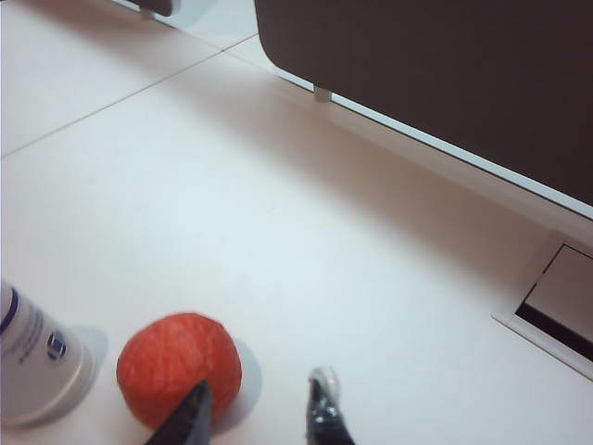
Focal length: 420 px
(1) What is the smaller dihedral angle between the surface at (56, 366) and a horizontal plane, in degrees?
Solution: 85°.
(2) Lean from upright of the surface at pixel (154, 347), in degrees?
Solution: 84°.
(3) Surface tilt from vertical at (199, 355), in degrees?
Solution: 70°.
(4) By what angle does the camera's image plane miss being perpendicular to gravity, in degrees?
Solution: 42°.
